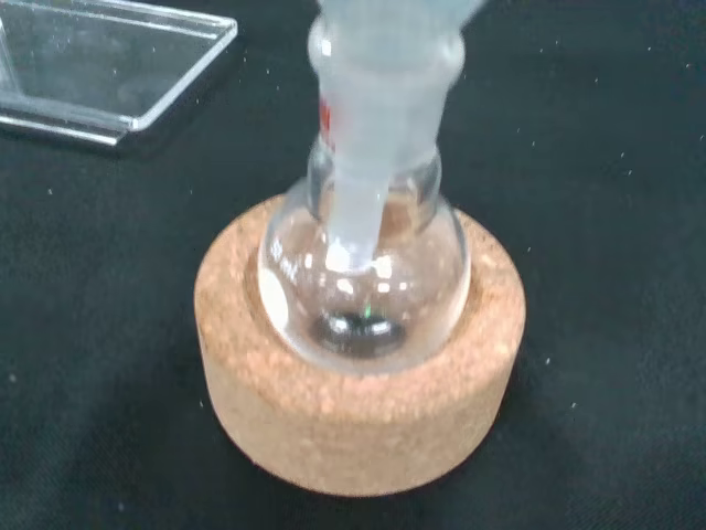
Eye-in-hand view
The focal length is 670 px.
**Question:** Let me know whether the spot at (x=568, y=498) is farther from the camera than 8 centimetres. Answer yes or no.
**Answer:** Yes.

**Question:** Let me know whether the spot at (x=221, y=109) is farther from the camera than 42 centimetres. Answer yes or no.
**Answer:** No.

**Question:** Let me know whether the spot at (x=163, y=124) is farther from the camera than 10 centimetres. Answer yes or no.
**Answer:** Yes.

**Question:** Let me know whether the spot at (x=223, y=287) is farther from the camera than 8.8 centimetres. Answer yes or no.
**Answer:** Yes.

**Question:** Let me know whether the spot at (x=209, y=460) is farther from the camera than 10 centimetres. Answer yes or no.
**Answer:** Yes.

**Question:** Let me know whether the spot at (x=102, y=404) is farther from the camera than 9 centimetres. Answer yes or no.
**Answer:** Yes.

